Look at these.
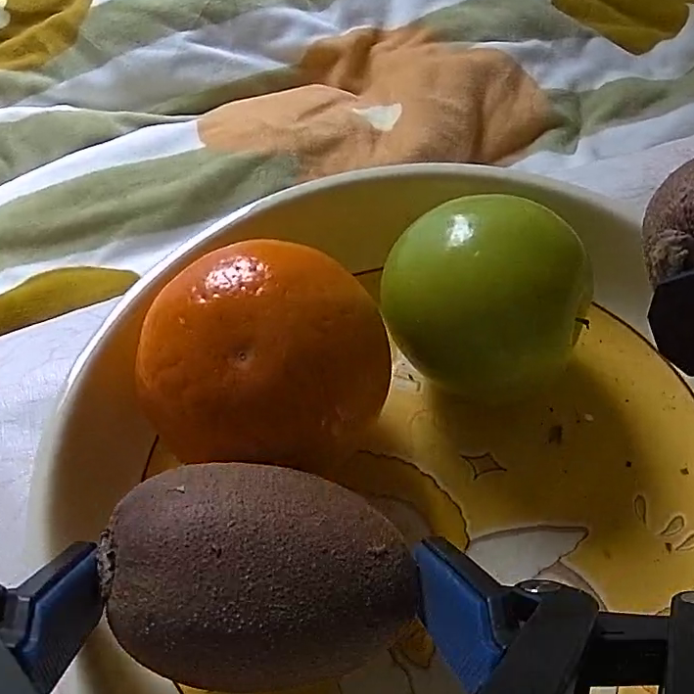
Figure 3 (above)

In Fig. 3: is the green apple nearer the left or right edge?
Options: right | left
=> right
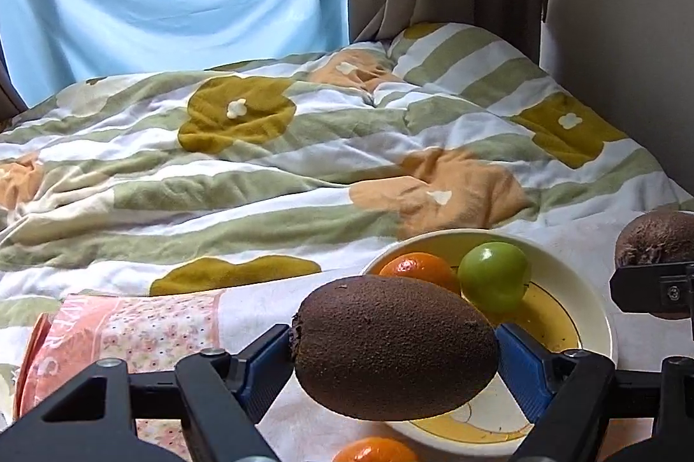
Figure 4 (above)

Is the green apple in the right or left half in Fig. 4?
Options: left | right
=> right
